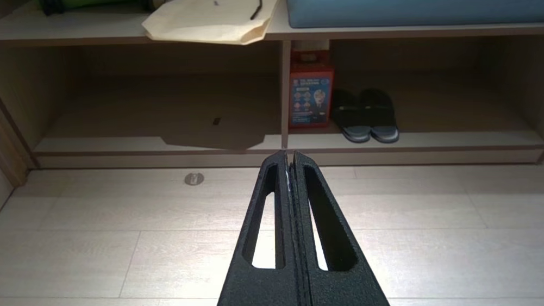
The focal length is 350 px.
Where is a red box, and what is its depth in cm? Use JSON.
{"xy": [311, 67], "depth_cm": 103.8}
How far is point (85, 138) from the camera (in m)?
1.135
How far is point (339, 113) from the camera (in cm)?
114.2
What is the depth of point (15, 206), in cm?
101.7
